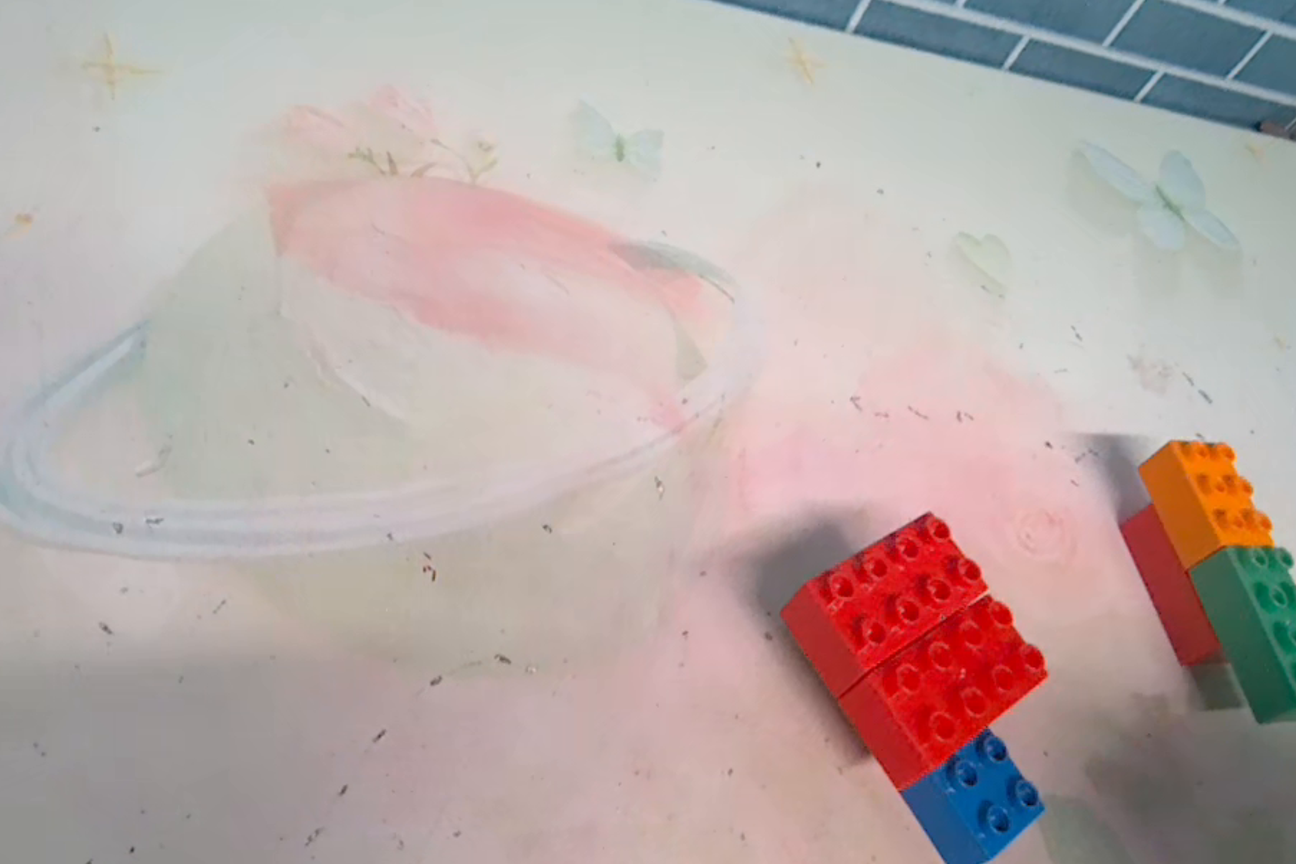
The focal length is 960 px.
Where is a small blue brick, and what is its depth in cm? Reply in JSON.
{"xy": [975, 795], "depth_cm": 29.3}
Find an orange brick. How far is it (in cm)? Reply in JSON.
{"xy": [1206, 500], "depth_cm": 38.2}
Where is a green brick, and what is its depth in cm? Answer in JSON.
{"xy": [1270, 632], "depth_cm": 36.1}
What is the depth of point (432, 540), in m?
0.29
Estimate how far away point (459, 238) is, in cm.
35.3
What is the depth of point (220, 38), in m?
0.35
